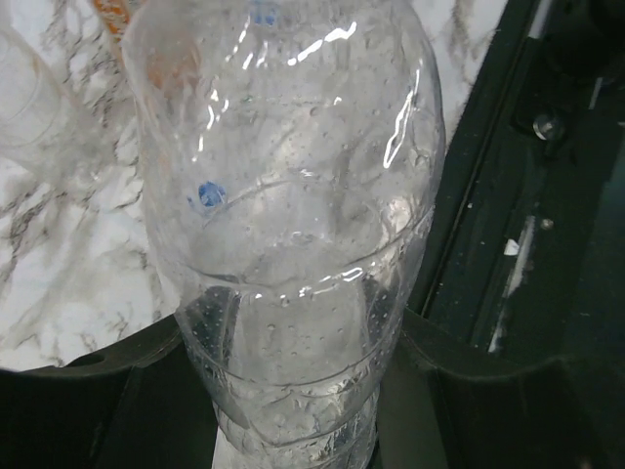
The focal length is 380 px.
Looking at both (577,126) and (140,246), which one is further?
(577,126)

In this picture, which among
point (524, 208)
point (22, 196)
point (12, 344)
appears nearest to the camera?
point (12, 344)

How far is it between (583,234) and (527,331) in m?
0.112

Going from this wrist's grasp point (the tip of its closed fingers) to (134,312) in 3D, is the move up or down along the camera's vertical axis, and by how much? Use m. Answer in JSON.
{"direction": "down", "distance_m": 0.041}

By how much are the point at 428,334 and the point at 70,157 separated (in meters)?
0.289

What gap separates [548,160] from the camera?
1.236ft

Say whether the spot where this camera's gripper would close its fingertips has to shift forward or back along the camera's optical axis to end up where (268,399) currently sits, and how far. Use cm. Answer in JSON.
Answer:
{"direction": "back", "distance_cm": 7.2}

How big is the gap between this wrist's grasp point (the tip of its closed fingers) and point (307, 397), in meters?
0.073

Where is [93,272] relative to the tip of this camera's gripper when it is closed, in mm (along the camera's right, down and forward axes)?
(-177, 8, 165)

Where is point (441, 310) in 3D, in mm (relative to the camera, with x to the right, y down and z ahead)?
(113, 63, 339)

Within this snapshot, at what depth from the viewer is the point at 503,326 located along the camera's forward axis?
339mm

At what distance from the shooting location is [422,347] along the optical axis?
0.269ft

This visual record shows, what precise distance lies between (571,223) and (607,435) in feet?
1.323

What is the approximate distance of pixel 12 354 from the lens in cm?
29.6

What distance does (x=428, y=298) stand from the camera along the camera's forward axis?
0.341 meters

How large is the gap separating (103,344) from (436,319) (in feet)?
0.917

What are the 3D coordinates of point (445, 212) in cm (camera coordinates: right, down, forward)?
(12.3, -2.5, 36.1)

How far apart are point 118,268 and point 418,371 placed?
306mm

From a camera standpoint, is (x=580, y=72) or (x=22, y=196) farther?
(x=580, y=72)

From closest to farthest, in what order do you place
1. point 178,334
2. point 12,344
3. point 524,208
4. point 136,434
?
1. point 136,434
2. point 178,334
3. point 12,344
4. point 524,208

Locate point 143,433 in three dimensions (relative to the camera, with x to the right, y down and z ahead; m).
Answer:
(-0.032, 0.036, 0.070)

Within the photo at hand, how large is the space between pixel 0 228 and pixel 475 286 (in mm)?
411

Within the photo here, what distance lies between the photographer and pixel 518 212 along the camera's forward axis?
36.4cm

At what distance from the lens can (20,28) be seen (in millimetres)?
348

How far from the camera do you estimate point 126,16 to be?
258 mm

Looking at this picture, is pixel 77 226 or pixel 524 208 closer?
pixel 77 226

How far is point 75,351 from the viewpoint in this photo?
301mm
